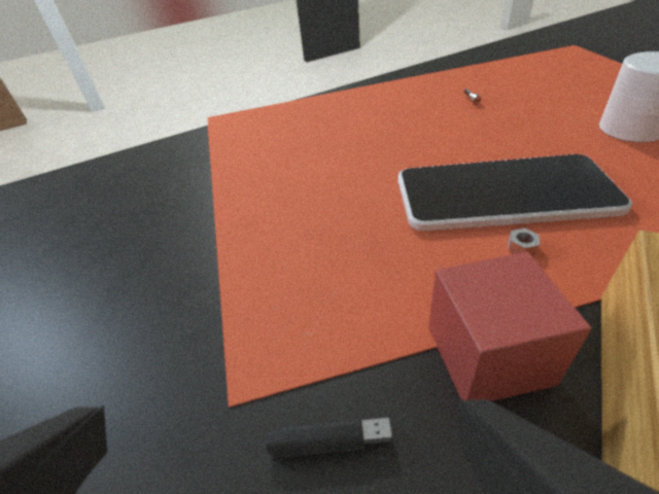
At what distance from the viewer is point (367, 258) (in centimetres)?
25.7

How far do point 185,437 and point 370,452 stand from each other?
0.084m

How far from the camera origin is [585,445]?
6.55 inches

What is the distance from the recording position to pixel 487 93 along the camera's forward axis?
0.422m

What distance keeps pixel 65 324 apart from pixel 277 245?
137mm

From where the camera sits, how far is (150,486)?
6.70 inches

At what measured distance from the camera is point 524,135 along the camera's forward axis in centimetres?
35.2

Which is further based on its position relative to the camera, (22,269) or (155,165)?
(155,165)

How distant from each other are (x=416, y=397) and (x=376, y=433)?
3.0 centimetres

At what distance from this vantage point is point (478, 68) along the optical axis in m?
0.475

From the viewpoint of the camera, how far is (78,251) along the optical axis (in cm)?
29.1

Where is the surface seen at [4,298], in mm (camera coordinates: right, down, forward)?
(-213, 34, 262)

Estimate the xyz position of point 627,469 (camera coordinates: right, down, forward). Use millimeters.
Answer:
(102, 76, 137)

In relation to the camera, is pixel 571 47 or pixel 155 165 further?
pixel 571 47

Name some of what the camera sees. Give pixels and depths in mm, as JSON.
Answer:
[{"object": "phone", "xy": [509, 192], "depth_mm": 281}, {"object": "nut", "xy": [523, 239], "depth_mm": 253}, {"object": "cube", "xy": [504, 327], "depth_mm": 158}, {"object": "bolt", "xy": [473, 98], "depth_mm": 400}, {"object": "cylinder", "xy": [634, 100], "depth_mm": 311}]

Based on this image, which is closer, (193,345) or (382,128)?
(193,345)

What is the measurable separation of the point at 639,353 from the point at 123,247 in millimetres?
304

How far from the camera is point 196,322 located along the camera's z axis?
233 millimetres
